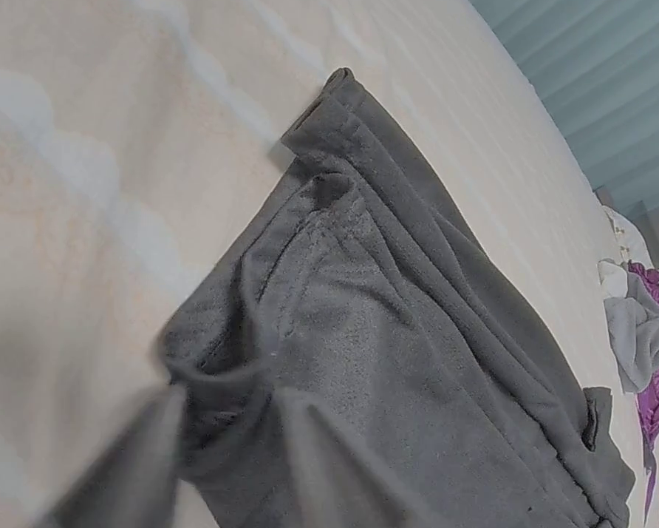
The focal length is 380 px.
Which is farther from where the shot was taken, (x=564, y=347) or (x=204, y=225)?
(x=564, y=347)

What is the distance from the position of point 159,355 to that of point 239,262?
4.1cm

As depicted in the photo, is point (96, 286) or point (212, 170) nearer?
point (96, 286)

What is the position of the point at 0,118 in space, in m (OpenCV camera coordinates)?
(-0.088, -0.037, 0.073)

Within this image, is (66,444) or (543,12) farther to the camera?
(543,12)

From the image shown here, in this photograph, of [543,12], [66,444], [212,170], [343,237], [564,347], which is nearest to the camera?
[66,444]

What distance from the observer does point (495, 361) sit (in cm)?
22.8

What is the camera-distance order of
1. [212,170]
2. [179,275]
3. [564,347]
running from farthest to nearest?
[564,347]
[212,170]
[179,275]

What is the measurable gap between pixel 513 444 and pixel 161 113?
0.855 feet

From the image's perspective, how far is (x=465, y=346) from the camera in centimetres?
21.1

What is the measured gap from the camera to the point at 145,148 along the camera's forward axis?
0.107 m

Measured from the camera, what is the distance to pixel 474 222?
0.289m

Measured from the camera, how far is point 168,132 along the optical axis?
116 mm

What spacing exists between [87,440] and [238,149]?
11.0cm

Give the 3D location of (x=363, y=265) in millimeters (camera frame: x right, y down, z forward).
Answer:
(14, 1, 166)

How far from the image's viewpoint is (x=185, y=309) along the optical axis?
0.105 m

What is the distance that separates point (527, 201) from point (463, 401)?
330mm

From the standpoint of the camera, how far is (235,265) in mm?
122

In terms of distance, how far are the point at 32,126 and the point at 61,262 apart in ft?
0.134

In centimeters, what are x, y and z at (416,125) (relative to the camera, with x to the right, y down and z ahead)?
(6.6, -9.9, 27.2)

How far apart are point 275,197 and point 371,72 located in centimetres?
16.0

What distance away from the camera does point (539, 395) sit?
256 millimetres

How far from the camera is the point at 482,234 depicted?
0.294 m
